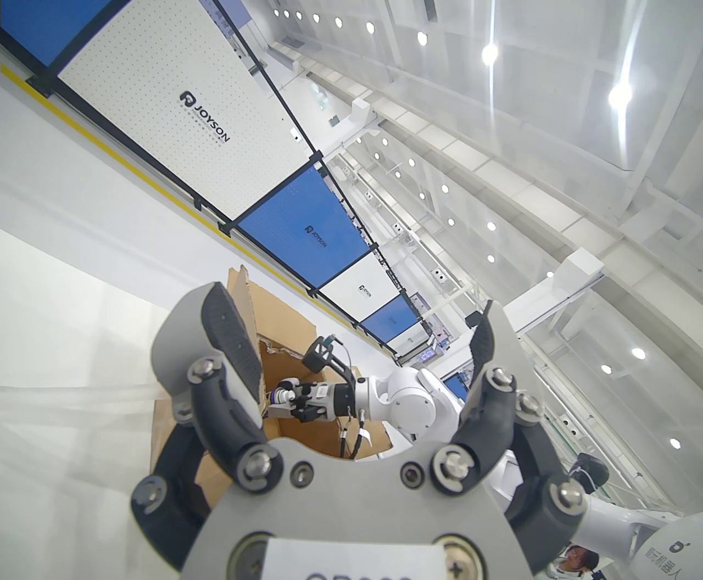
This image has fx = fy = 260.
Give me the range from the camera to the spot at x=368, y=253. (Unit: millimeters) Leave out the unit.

3672

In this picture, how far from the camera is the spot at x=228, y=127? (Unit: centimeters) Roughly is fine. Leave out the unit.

196

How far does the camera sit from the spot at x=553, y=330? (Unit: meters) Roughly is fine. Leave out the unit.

7.31

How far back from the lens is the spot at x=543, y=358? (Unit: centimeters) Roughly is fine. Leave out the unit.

713

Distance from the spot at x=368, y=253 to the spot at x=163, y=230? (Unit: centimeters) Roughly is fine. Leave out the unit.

244

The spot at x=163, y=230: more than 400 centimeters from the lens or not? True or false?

False

